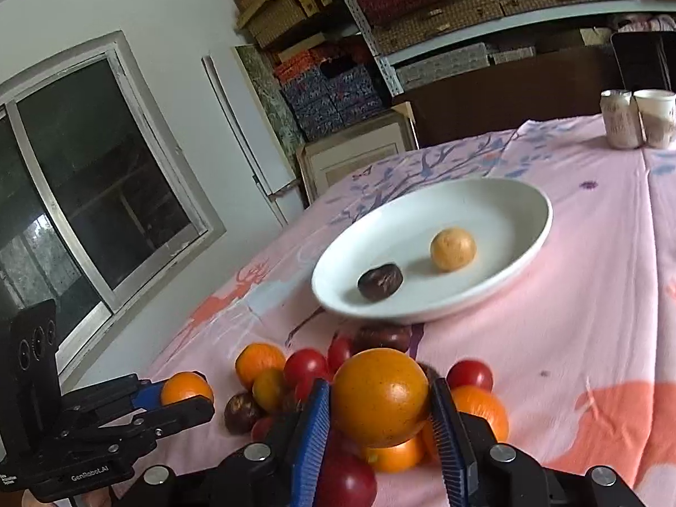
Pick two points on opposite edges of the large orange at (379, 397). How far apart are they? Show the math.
Actual size ≈ 3.6 cm
Edges: (379, 349), (379, 447)
Size in pixels = 447 - 349 = 98 px
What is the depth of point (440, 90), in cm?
119.2
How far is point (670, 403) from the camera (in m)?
0.14
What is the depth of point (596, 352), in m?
0.19
